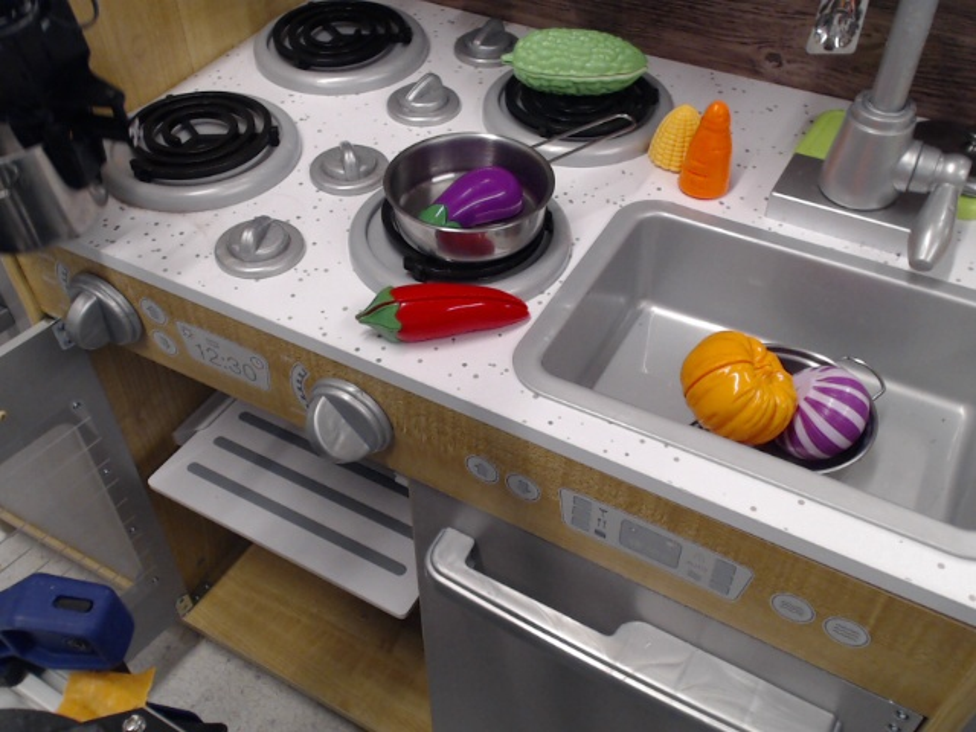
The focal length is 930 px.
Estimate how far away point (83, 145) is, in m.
0.505
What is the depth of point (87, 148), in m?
0.523
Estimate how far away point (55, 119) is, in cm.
49.2
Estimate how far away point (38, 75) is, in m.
0.470
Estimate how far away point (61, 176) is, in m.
0.533
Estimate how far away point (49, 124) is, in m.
0.496
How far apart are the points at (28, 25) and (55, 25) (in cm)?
2.7
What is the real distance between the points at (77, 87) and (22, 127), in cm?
4.3
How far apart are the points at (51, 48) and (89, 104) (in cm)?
3.3
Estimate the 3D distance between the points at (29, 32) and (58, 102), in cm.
3.6
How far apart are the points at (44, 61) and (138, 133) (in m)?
0.055
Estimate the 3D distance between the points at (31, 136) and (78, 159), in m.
0.026
